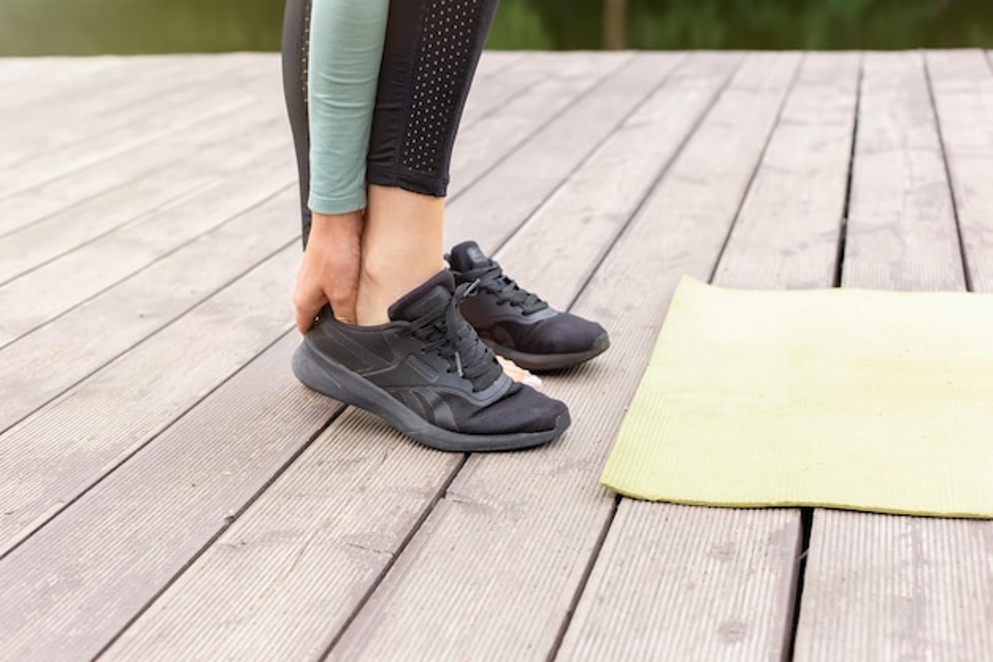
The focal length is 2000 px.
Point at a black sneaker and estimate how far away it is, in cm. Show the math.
Pixel: (427, 375)
Endpoints: (310, 331), (567, 426)
Apparent size = sqrt((567 - 310)^2 + (426 - 331)^2) = 274 px
Real size: about 24.7 cm
Depth = focal length * real size / apparent size = 2000 * 24.7 / 274 = 180.3 cm
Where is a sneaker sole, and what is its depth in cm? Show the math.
Pixel: (400, 415)
Endpoints: (292, 364), (552, 440)
Apparent size = sqrt((552 - 292)^2 + (440 - 364)^2) = 271 px
Real size: about 24.8 cm
Depth = focal length * real size / apparent size = 2000 * 24.8 / 271 = 183.0 cm
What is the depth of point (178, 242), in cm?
248.7
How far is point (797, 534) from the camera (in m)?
1.59
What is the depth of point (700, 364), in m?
1.92
